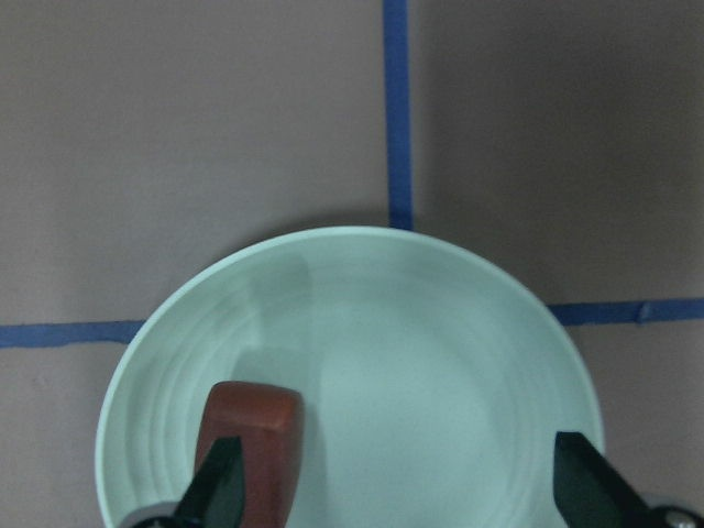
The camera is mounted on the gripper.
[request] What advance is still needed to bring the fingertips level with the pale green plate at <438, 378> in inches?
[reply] 2.3 in.
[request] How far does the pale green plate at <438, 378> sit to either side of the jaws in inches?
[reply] 0.9 in to the right.
